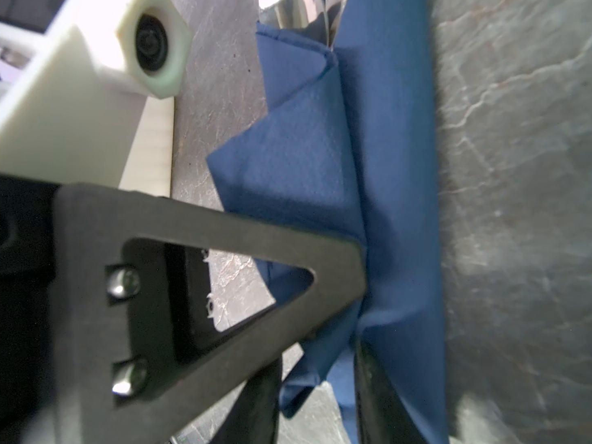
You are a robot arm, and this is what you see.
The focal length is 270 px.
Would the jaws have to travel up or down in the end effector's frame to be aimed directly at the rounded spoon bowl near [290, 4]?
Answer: up
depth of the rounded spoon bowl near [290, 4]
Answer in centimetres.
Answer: around 11.9 cm
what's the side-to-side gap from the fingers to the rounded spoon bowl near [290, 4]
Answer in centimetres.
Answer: 1.0 cm to the left
